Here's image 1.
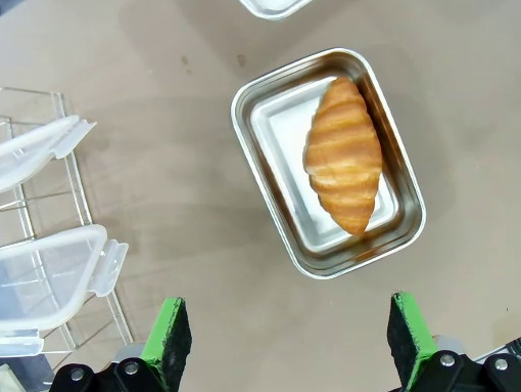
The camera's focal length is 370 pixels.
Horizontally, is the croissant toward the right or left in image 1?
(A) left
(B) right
B
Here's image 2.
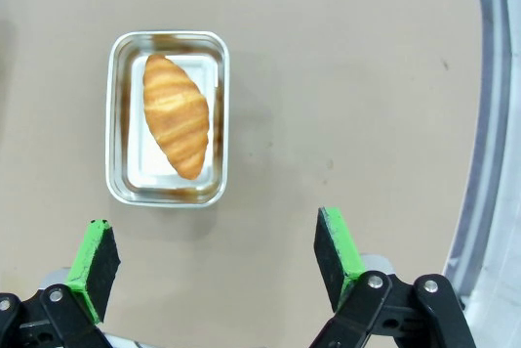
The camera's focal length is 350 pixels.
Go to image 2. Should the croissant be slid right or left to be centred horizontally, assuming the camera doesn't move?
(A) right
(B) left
A
